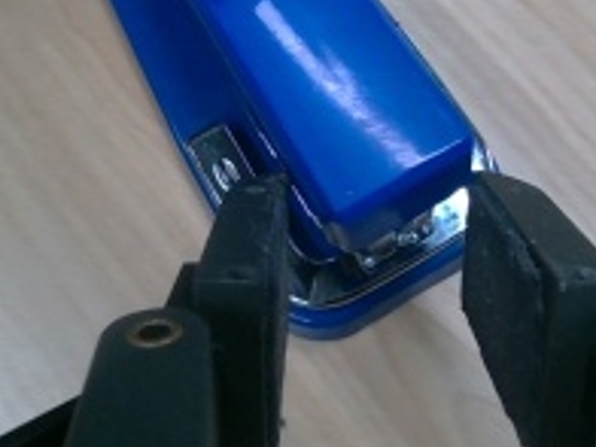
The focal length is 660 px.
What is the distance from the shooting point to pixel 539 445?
0.08m

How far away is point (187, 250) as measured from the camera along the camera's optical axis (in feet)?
0.49

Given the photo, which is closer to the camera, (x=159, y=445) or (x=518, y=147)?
(x=159, y=445)

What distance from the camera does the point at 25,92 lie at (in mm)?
163

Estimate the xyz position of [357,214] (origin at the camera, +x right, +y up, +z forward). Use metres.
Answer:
(0.008, 0.001, 0.088)

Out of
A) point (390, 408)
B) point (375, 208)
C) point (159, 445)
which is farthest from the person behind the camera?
point (390, 408)

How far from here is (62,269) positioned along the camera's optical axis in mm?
152

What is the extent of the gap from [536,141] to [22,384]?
12.6 cm

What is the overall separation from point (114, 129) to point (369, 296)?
74 millimetres

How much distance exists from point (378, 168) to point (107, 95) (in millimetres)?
95

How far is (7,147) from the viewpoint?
161 mm

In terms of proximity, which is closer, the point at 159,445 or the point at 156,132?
the point at 159,445

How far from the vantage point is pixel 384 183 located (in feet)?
0.29

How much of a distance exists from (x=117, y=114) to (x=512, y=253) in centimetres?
10.9

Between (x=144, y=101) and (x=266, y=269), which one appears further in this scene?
(x=144, y=101)

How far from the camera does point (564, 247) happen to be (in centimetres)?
7.6

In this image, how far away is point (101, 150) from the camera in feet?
0.52

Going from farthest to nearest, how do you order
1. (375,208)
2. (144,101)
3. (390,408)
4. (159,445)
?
(144,101)
(390,408)
(375,208)
(159,445)

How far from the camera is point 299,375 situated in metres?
0.14

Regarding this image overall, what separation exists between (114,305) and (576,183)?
0.11 m

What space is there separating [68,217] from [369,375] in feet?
0.25

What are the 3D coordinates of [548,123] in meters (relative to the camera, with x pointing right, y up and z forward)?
(0.057, 0.023, 0.147)

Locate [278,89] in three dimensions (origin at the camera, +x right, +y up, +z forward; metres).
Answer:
(-0.003, 0.019, 0.092)
